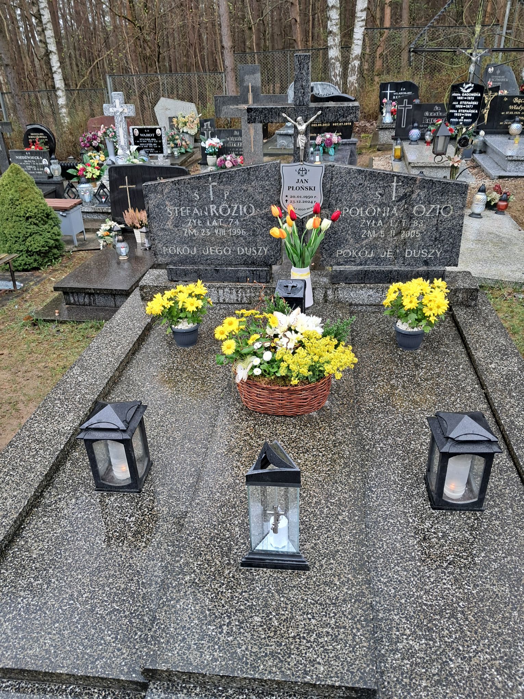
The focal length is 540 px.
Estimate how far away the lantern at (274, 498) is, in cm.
128.8
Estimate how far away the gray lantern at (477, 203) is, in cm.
463.9
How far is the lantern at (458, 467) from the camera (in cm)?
150.2
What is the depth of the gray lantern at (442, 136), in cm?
476.2
